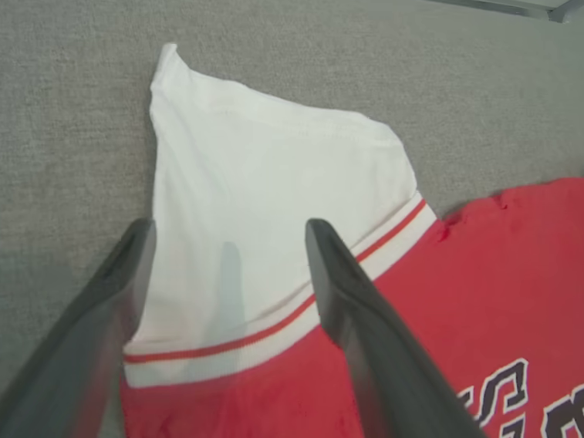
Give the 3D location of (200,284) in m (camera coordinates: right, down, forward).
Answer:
(-0.035, 0.025, 0.143)

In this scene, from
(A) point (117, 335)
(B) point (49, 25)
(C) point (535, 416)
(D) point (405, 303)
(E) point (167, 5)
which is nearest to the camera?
(A) point (117, 335)

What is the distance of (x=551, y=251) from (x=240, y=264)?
0.219 m

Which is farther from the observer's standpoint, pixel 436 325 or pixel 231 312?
pixel 436 325

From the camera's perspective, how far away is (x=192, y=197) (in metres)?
0.147

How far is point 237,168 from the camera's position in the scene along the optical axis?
161mm

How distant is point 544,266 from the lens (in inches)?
10.36

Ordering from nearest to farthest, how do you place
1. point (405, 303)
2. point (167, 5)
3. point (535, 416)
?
point (167, 5)
point (405, 303)
point (535, 416)

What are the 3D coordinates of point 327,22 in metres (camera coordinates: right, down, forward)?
(0.020, -0.113, 0.219)

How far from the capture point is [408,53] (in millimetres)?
248

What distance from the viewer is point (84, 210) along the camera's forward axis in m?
0.126

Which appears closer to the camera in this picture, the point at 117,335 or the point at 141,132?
the point at 117,335

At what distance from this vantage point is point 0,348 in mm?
105

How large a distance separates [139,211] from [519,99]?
0.287 meters

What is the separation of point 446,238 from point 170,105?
161 mm

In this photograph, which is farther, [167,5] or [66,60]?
[167,5]

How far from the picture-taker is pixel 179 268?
140 mm

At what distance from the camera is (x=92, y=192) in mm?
128

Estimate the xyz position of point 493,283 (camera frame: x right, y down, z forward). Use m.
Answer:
(0.112, 0.036, 0.235)

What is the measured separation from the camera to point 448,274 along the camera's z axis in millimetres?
218

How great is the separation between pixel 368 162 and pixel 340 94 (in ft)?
0.130

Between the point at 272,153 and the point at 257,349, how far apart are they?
3.36 inches

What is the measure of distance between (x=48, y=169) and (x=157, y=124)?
45 millimetres
